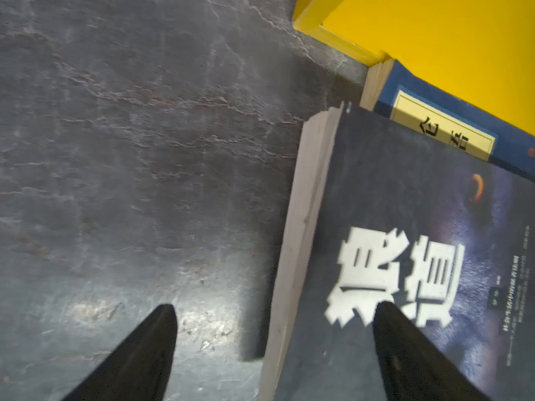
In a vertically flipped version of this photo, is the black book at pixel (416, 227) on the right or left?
Right.
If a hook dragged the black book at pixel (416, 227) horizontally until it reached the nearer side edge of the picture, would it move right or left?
Right.
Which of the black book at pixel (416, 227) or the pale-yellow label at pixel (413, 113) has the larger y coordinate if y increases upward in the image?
The pale-yellow label.
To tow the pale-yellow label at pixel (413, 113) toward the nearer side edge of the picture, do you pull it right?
Yes.
